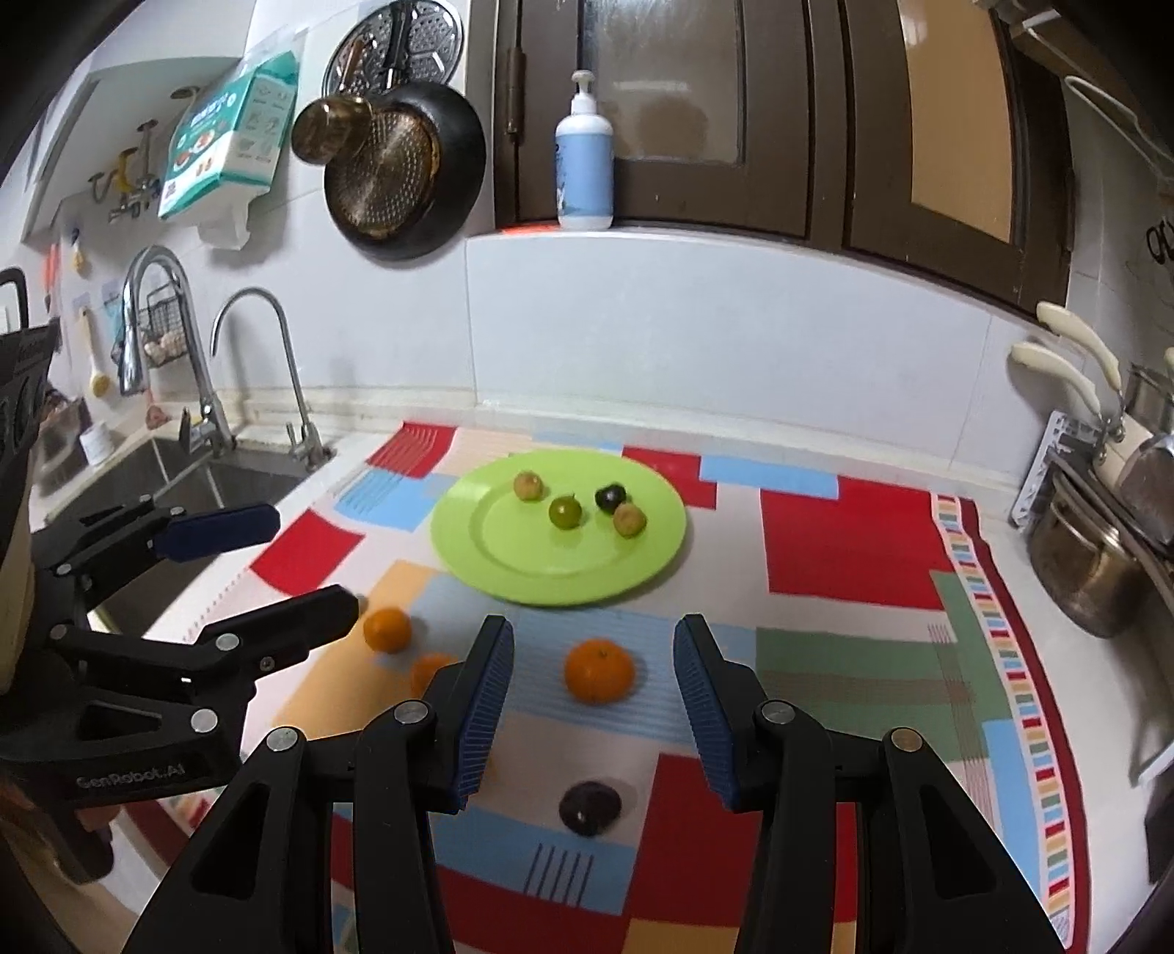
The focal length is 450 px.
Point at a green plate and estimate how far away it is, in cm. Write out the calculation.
Pixel: (499, 544)
Opposite edges: (431, 528), (684, 528)
Apparent span = 684 - 431 = 253 px
Real span ≈ 21.6 cm
Depth = focal length * real span / apparent span = 450 * 21.6 / 253 = 38.4 cm
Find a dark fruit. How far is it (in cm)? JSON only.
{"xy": [588, 809], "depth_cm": 18.1}
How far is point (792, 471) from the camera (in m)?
0.462
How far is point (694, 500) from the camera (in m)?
0.444
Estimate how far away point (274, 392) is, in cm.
61.2
